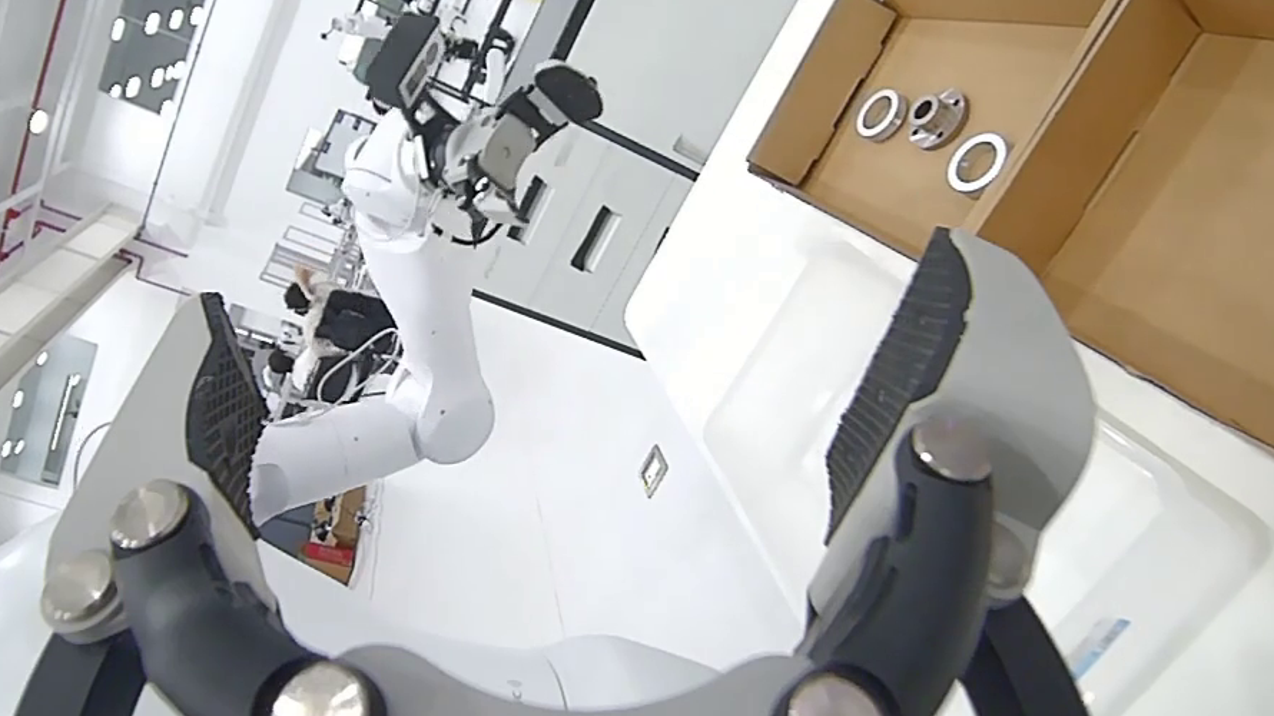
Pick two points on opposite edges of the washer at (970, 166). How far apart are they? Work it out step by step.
Physical size: about 5.4 cm
Opposite edges: (950, 187), (1001, 137)
Apparent size = sqrt((1001 - 950)^2 + (187 - 137)^2) = 71 px
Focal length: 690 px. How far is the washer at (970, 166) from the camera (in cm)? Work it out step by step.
Distance from the camera = focal length * physical size / apparent size = 690 * 5.4 / 71 = 52.5 cm
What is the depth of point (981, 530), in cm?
6.7
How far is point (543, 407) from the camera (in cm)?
370.5
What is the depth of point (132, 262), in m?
5.880
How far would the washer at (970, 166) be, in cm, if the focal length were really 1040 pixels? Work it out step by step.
Distance from the camera = focal length * physical size / apparent size = 1040 * 5.4 / 71 = 79.1 cm
